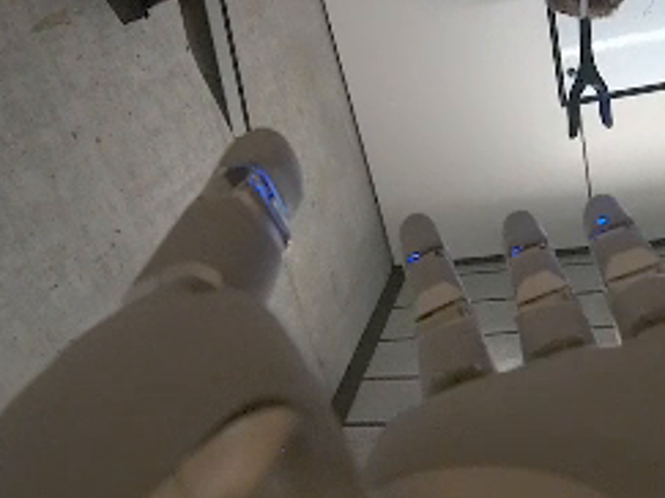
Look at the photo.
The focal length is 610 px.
The z-distance from the camera to the spot at pixel [359, 368] is two hundred twenty-four centimetres.
In camera coordinates, the spot at pixel [493, 326] has a depth of two hundred nineteen centimetres.
Seen from the camera, the spot at pixel [86, 146] lies at a depth of one hundred twenty-eight centimetres.
Looking at the spot at pixel [198, 119] and the spot at pixel [346, 296], the one further back is the spot at pixel [346, 296].
Between the spot at pixel [157, 157] and the spot at pixel [357, 422], the one lying at greater depth is the spot at pixel [357, 422].
